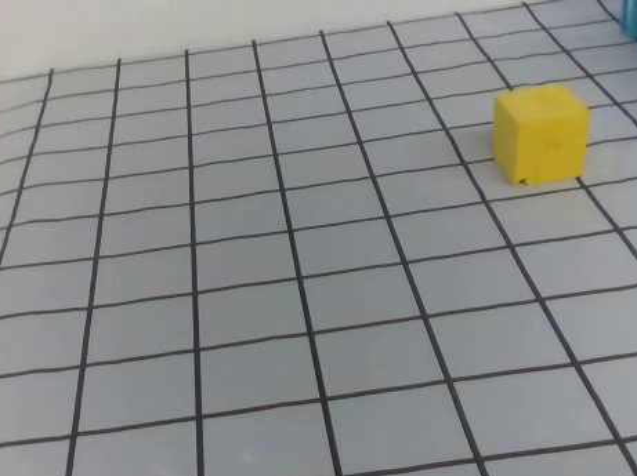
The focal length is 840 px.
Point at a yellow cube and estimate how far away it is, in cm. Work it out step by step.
Pixel: (540, 131)
Opposite edges: (540, 86), (540, 182)
Size in the image = 182 - 86 = 96 px
Physical size ~ 5.3 cm
Depth = focal length * physical size / size in the image = 840 * 5.3 / 96 = 46.4 cm
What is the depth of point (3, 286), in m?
0.421
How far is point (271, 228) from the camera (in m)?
0.441
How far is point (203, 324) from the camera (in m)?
0.381
